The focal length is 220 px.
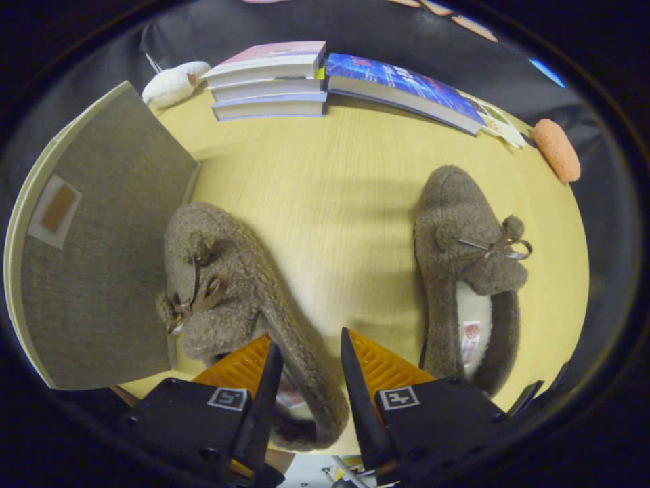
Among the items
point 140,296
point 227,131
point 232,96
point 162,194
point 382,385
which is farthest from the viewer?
point 227,131

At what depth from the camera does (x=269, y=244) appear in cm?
21.1

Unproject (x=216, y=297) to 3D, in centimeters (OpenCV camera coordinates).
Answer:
(-7.5, 4.2, 13.6)

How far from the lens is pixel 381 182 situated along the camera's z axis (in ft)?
0.768

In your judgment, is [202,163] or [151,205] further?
[202,163]

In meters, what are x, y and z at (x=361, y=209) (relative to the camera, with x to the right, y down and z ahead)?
(0.037, -0.041, 0.224)

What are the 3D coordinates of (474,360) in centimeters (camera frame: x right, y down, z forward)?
(12.0, 10.3, 12.2)

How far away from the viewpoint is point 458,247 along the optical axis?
4.96 inches

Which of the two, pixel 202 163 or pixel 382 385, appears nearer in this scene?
pixel 382 385

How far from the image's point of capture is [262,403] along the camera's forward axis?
0.204 ft

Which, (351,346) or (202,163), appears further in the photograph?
(202,163)

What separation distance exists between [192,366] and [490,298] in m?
0.287

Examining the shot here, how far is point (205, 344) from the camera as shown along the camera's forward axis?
0.398 feet

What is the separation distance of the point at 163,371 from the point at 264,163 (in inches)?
11.59

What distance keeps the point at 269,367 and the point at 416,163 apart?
0.280 metres

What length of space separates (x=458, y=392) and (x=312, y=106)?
13.42 inches

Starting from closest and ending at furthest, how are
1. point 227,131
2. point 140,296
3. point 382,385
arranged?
point 382,385 → point 140,296 → point 227,131

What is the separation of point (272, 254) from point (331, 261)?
0.186 feet

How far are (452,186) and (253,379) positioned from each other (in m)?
0.191

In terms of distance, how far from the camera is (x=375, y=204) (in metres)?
0.226

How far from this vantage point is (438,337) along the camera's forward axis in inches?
4.92

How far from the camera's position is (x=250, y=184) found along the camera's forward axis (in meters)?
0.233

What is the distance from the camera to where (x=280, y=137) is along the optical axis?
0.255m
